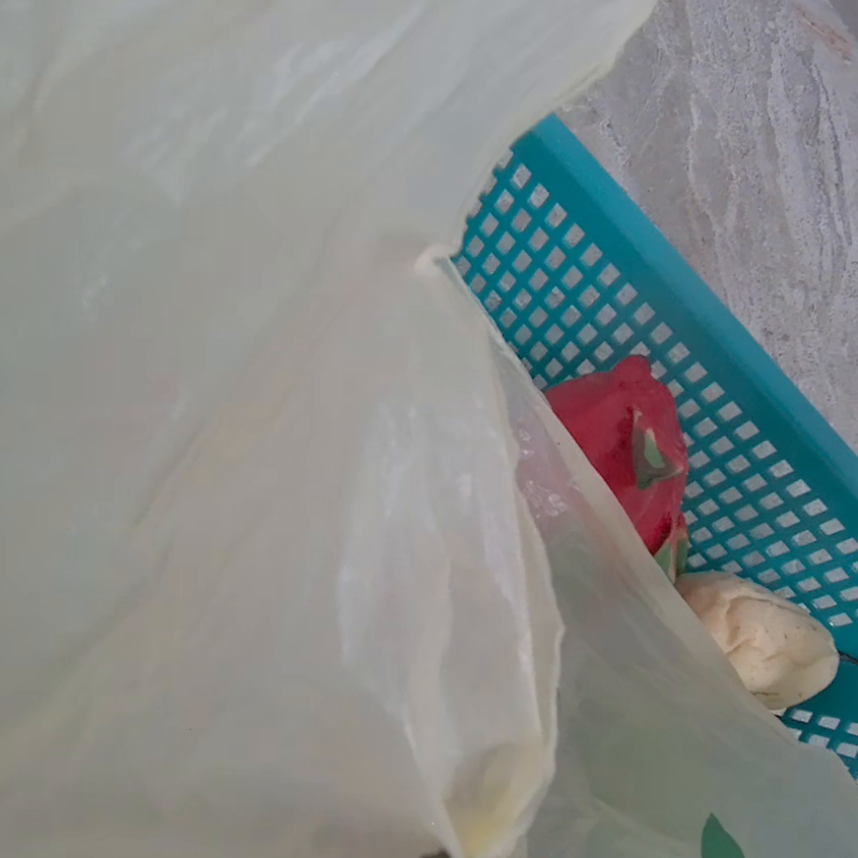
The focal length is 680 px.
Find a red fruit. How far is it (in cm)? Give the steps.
Pixel: (610, 406)
Edges: (592, 373), (681, 505)
Size in pixels = sqrt((681 - 592)^2 + (505 - 373)^2) = 159 px
Real size ≈ 6.6 cm
Distance = focal length * real size / size in pixels = 680 * 6.6 / 159 = 28.2 cm
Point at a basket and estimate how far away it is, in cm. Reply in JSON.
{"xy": [590, 292], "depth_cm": 31.8}
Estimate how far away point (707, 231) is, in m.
0.401
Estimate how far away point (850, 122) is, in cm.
46.1
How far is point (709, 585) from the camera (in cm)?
32.4
